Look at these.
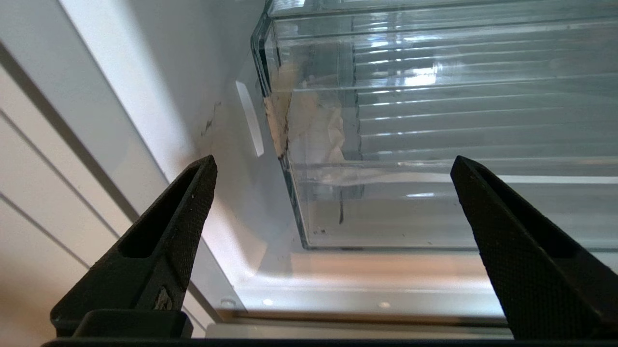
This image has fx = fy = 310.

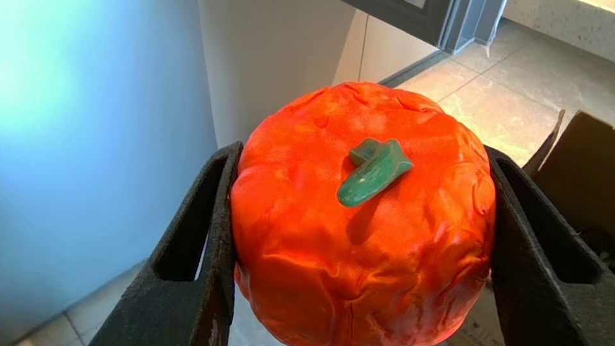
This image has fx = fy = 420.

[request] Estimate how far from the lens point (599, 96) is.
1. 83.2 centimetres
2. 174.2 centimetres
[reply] 2. 174.2 centimetres
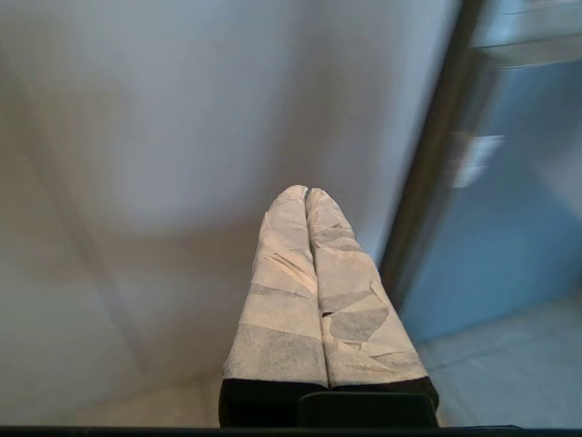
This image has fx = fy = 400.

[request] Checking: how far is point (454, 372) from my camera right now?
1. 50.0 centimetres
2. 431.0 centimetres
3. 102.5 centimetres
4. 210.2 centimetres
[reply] 3. 102.5 centimetres
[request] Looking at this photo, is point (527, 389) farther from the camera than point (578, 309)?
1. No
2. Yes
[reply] 1. No
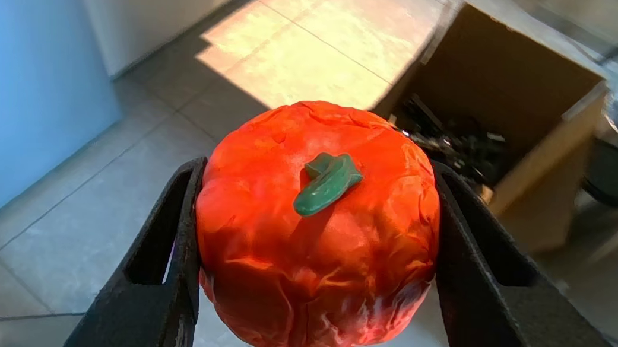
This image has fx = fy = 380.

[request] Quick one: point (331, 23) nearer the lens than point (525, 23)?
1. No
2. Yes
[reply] 2. Yes
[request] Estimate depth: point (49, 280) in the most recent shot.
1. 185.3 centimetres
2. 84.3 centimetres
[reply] 2. 84.3 centimetres
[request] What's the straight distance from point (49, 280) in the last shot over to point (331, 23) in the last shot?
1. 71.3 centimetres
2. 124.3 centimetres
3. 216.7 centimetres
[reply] 2. 124.3 centimetres
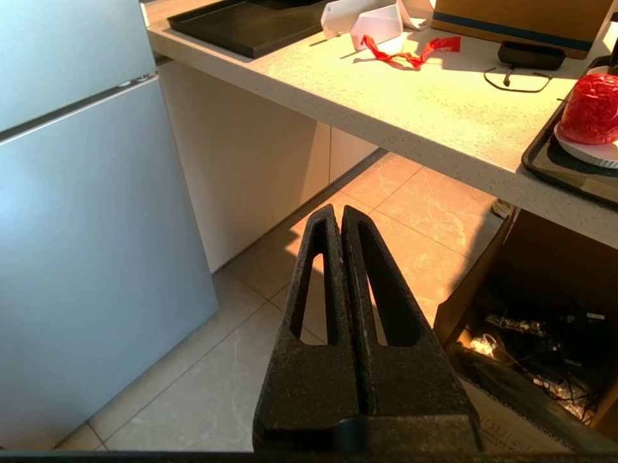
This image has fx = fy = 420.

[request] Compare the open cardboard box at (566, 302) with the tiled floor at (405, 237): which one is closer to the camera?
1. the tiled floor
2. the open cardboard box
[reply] 2. the open cardboard box
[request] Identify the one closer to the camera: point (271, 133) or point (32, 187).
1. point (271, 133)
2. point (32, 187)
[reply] 2. point (32, 187)
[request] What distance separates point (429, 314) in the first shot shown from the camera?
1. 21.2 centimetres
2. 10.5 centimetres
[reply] 1. 21.2 centimetres
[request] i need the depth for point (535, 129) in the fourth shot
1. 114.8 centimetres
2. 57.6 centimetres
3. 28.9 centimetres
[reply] 1. 114.8 centimetres
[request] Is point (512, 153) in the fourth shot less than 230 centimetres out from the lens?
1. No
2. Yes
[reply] 2. Yes
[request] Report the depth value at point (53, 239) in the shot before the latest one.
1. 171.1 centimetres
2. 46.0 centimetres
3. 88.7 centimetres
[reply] 3. 88.7 centimetres
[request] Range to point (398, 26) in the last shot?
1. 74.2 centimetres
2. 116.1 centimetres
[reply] 1. 74.2 centimetres
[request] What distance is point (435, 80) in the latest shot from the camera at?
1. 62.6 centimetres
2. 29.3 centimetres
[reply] 1. 62.6 centimetres
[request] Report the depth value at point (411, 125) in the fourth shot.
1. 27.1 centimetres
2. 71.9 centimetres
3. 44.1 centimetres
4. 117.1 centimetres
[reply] 4. 117.1 centimetres
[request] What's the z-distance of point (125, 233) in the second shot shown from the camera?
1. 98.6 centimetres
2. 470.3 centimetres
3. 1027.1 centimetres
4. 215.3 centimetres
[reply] 1. 98.6 centimetres
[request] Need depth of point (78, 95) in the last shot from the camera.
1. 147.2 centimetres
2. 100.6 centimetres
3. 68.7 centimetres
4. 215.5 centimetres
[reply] 3. 68.7 centimetres
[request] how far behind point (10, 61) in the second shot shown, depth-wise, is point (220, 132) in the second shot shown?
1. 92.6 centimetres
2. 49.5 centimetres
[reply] 2. 49.5 centimetres
